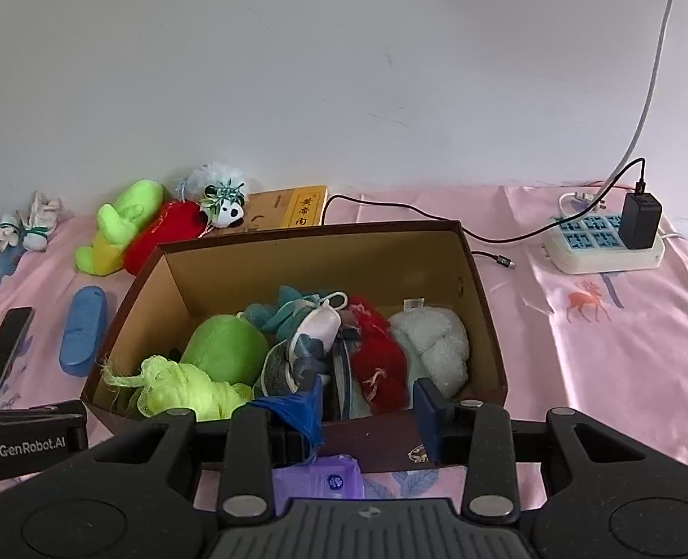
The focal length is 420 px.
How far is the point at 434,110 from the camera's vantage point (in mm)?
572

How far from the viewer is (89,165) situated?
2.137 ft

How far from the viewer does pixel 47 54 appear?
50.8 cm

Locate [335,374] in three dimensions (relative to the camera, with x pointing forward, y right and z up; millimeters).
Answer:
(321, -7, -73)

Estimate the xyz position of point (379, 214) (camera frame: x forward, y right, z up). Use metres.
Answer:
(0.610, 0.051, 0.096)

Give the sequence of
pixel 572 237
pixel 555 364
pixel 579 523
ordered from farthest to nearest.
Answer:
1. pixel 572 237
2. pixel 555 364
3. pixel 579 523

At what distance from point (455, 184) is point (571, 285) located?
0.272 meters

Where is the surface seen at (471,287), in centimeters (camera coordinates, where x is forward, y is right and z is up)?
(35.2, 11.0, -0.7)

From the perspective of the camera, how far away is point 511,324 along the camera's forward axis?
16.53 inches

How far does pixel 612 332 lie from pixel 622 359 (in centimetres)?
3.8

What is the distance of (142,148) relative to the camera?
632mm

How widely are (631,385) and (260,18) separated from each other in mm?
638

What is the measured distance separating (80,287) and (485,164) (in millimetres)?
663

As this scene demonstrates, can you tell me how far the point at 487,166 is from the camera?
0.622 m

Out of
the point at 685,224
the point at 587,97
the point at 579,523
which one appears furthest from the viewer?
the point at 685,224

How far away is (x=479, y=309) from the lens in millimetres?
317

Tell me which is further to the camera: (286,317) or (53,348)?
(53,348)

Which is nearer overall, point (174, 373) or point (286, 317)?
point (174, 373)

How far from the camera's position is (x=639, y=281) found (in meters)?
0.435

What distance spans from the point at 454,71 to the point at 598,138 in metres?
0.267

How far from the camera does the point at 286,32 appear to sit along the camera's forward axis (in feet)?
1.670

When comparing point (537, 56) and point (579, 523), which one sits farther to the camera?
point (537, 56)

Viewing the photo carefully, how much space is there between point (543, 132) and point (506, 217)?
0.159m
